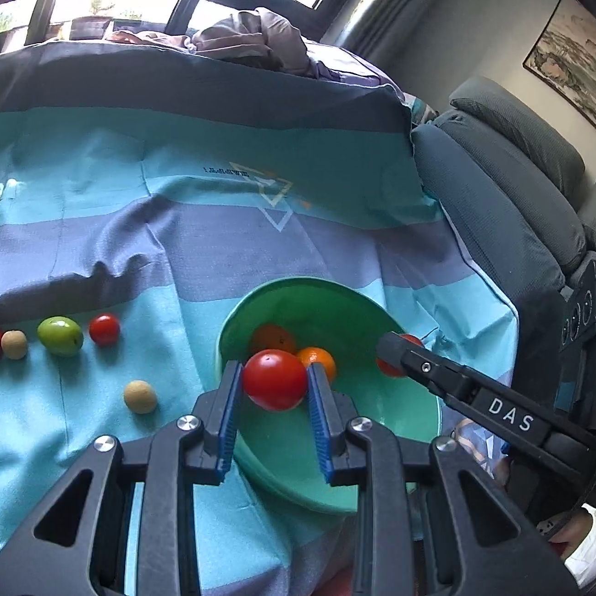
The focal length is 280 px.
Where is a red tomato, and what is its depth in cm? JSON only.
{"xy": [276, 377], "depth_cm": 11.4}
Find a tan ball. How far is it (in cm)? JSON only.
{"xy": [140, 398], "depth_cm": 18.4}
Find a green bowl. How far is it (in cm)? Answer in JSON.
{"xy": [327, 315], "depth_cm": 28.7}
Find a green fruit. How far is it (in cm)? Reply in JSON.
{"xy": [62, 336], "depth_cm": 17.4}
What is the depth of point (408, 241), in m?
0.584
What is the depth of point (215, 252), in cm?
33.1
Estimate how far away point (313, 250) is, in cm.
42.1
